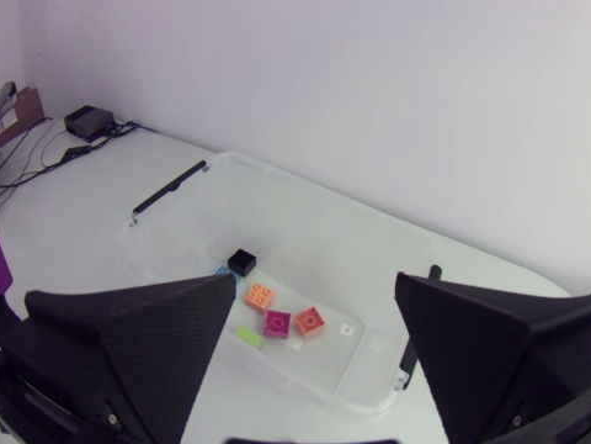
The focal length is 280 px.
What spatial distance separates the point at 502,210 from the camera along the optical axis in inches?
16.72

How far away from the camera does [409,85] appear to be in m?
0.38

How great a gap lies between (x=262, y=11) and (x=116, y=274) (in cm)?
51.8

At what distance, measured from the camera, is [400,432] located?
25.9cm

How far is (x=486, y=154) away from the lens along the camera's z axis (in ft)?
1.26

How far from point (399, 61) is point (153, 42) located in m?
0.59

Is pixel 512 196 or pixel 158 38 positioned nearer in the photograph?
pixel 512 196

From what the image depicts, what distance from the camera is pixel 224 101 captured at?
0.56 meters

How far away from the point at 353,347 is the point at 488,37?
19.23 inches

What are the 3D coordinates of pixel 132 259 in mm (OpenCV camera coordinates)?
(-145, 34, 217)

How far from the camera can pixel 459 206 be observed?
46.8 cm

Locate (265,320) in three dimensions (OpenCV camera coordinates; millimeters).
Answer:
(-40, 127, 347)

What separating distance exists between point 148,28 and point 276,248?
0.63 meters

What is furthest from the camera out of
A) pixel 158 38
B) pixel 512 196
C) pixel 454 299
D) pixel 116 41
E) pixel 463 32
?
pixel 116 41

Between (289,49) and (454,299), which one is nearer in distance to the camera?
(454,299)

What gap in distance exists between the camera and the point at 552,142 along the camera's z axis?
0.30 metres

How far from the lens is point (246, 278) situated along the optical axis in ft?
1.37

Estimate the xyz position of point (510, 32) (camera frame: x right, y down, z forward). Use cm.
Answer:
(30.5, -27.2, 24.3)

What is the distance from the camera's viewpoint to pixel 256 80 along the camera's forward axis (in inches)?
19.62

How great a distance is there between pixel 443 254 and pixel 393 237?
105mm

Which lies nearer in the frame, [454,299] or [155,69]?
[454,299]

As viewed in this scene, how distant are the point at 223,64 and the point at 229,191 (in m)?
0.32

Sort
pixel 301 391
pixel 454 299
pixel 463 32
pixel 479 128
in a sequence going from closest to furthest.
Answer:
pixel 454 299, pixel 301 391, pixel 463 32, pixel 479 128
